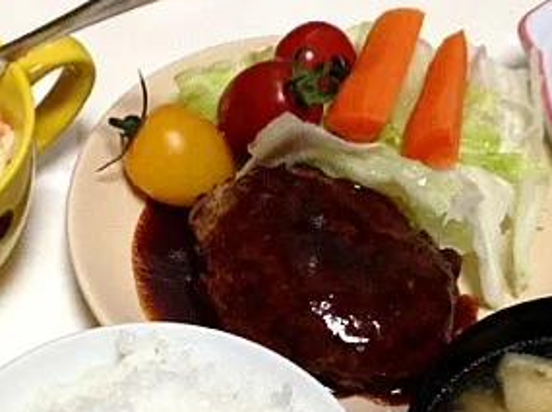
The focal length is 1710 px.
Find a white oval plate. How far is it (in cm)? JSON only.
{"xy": [122, 211], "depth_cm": 59.7}
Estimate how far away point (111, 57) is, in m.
0.668
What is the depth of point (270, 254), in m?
0.559
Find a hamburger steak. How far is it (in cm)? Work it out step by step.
Pixel: (326, 277)
Opposite edges: (194, 206), (446, 343)
Size in the image = sqrt((446 - 194)^2 + (343 - 206)^2) = 287 px
Real size ≈ 9.4 cm
Distance = focal length * real size / size in the image = 1710 * 9.4 / 287 = 56.0 cm
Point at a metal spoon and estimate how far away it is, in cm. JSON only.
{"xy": [115, 0], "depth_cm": 58.7}
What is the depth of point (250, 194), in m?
0.576
